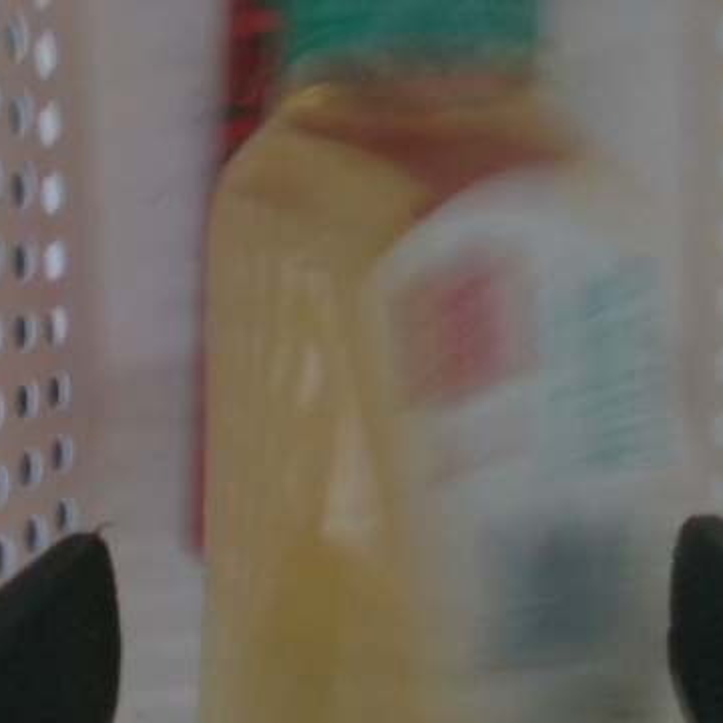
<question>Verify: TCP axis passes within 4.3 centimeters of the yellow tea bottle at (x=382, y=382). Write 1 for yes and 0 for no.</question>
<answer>1</answer>
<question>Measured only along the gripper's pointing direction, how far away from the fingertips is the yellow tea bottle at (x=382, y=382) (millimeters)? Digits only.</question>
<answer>29</answer>
